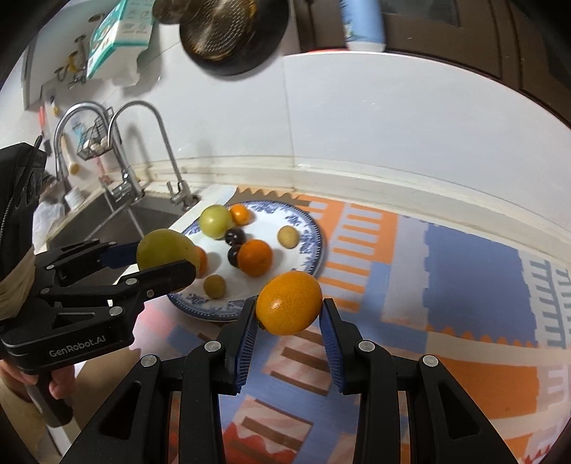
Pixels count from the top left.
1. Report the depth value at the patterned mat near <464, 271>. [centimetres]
21.8
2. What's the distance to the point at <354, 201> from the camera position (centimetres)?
35.7
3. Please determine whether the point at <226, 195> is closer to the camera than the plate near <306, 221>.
no
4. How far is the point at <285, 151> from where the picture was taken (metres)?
0.372
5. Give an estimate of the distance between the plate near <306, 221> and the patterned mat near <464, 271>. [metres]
0.230
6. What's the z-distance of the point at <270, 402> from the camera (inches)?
5.9
